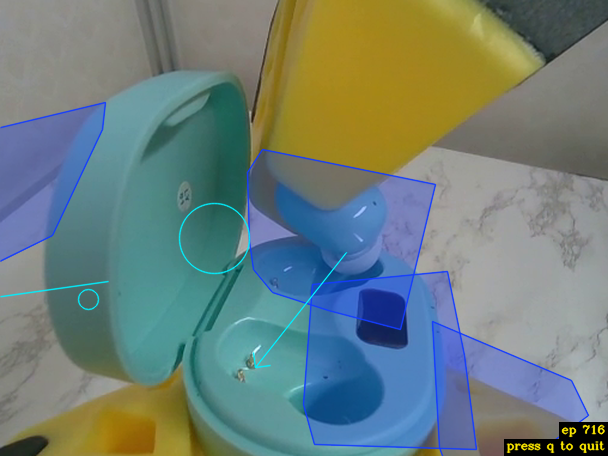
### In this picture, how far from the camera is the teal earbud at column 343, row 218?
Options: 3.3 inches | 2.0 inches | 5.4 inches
3.3 inches

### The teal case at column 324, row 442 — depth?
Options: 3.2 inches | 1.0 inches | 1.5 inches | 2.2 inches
2.2 inches

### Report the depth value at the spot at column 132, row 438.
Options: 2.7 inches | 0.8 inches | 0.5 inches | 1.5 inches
2.7 inches

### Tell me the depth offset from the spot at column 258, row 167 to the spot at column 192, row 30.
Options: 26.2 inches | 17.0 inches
26.2 inches

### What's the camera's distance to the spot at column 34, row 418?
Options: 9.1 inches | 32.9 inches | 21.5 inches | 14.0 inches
14.0 inches

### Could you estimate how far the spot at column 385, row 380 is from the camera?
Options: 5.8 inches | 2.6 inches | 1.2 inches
2.6 inches

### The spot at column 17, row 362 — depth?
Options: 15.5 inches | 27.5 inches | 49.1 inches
15.5 inches

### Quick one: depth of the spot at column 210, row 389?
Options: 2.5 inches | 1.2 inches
2.5 inches

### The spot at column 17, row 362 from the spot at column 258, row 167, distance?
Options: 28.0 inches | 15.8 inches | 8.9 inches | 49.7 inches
15.8 inches

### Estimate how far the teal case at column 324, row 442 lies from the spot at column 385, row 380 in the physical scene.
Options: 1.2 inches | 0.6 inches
0.6 inches

